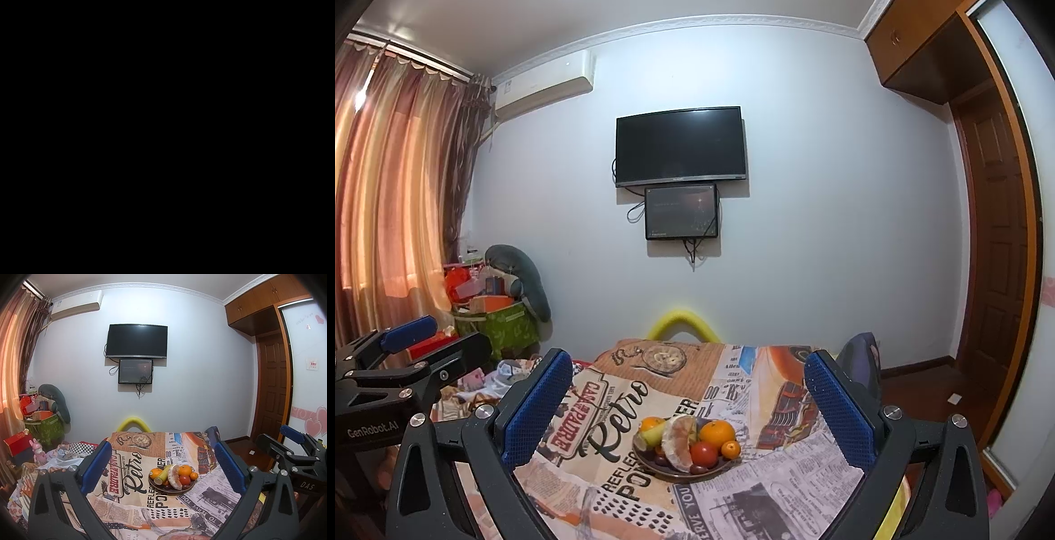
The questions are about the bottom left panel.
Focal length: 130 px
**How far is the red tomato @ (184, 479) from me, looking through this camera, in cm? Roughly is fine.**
It's about 42 centimeters away.

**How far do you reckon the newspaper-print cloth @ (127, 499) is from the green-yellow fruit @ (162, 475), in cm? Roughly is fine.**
Best guess: 16 centimeters.

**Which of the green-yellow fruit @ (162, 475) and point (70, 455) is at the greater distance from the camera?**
I think point (70, 455).

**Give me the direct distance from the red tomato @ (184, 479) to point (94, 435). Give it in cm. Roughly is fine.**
141 centimeters

